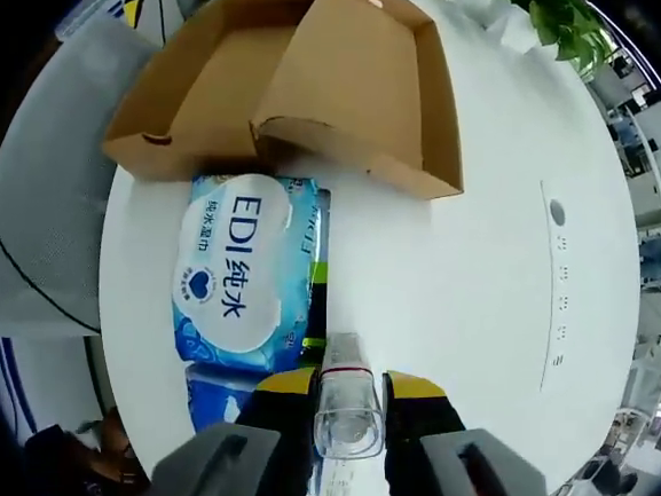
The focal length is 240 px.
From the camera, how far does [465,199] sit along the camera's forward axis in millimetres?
218

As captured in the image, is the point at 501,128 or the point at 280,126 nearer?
the point at 280,126

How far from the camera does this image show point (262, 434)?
54mm

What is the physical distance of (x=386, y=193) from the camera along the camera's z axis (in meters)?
0.213

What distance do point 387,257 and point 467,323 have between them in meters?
0.106

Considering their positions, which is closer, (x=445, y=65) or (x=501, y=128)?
(x=445, y=65)

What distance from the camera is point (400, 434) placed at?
0.057 meters

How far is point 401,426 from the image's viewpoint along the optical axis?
0.197ft

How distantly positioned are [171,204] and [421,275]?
251 mm

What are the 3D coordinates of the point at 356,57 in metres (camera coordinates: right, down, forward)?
(0.020, -0.181, 0.176)

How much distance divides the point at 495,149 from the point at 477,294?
0.184 metres

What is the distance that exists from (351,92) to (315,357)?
0.731ft

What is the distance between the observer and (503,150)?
0.233 meters

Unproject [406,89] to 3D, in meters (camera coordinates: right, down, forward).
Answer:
(0.076, -0.169, 0.207)

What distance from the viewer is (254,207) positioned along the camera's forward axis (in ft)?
0.466

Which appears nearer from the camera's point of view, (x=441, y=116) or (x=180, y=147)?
(x=180, y=147)

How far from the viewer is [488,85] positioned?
252 mm

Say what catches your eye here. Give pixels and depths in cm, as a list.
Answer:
- open shoe box [315,88]: 14.8 cm
